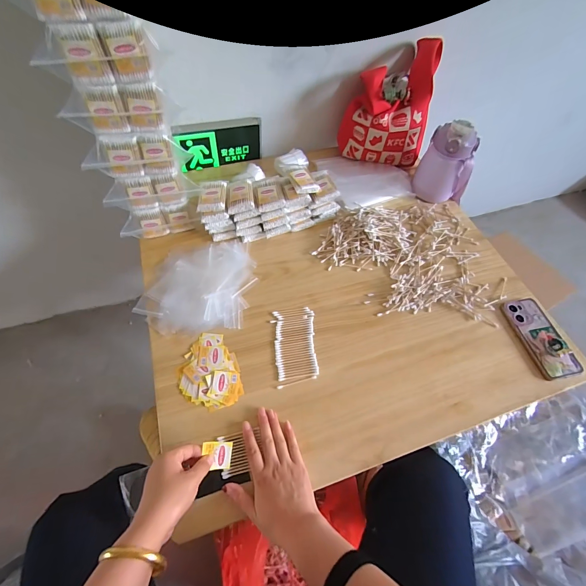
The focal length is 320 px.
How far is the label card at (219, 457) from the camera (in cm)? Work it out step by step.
Edges: (201, 454), (232, 454)
True size ~ 4.4 cm
Size in pixels = 232 - 201 = 31 px
Depth = focal length * true size / size in pixels = 320 * 4.4 / 31 = 45.4 cm
